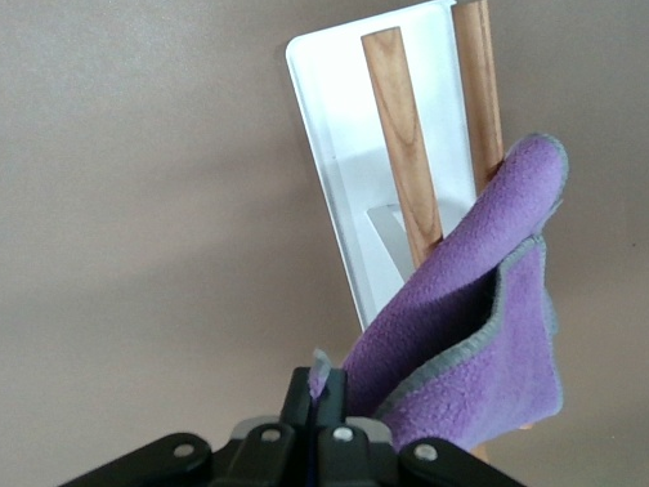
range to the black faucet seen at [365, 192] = not visible
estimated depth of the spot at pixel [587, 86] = 0.314 meters
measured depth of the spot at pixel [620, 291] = 0.384 meters
